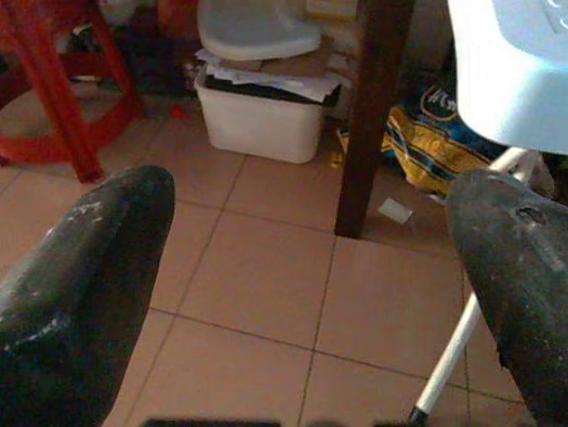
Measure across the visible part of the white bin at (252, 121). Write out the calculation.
Physical span: about 29.3 cm
Edge pixels: (203, 108), (318, 140)
Span in pixels = sqrt((318 - 203)^2 + (140 - 108)^2) = 119 px
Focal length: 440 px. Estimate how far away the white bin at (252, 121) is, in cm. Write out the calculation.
Distance from the camera = focal length * physical span / span in pixels = 440 * 29.3 / 119 = 108.3 cm
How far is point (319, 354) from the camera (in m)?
0.81
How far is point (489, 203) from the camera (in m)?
0.09
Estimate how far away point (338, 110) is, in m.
1.07
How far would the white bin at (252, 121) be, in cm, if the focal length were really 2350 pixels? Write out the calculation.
Distance from the camera = focal length * physical span / span in pixels = 2350 * 29.3 / 119 = 578.6 cm
